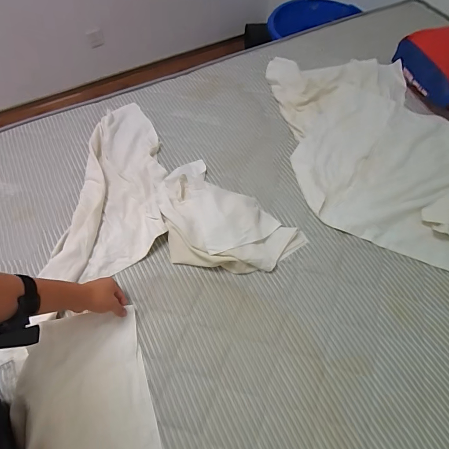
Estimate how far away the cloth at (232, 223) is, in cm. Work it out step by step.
Edge pixels: (158, 188), (273, 270)
True size ≈ 36.6 cm
Apparent size = √((273 − 158)² + (270 − 188)²) = 141 px
Focal length ≈ 310 px
Depth = focal length × true size ÷ apparent size = 310 × 36.6 ÷ 141 = 80.5 cm
